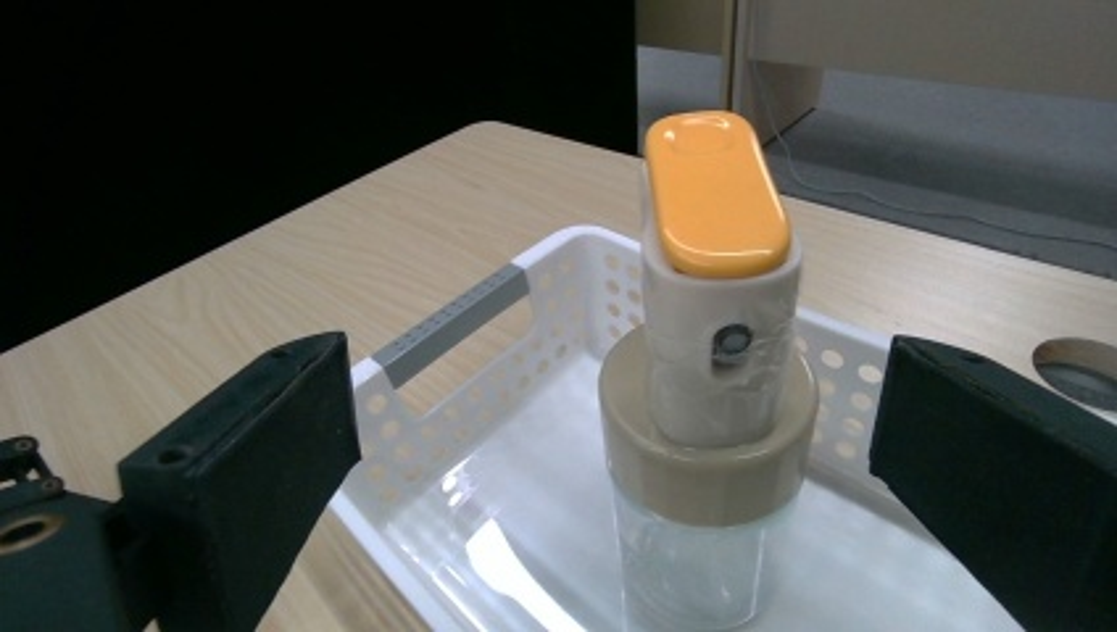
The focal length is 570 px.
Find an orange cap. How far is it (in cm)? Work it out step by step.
Pixel: (723, 225)
Edges: (655, 210), (770, 181)
Size in the image = √((770 - 655)² + (210 - 181)²) = 119 px
Physical size ≈ 2.6 cm
Depth = focal length · physical size / size in the image = 570 · 2.6 / 119 = 12.5 cm
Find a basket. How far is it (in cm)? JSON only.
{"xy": [470, 504], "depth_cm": 26.1}
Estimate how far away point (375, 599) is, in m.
0.235
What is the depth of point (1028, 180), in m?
1.581
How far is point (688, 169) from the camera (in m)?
0.129
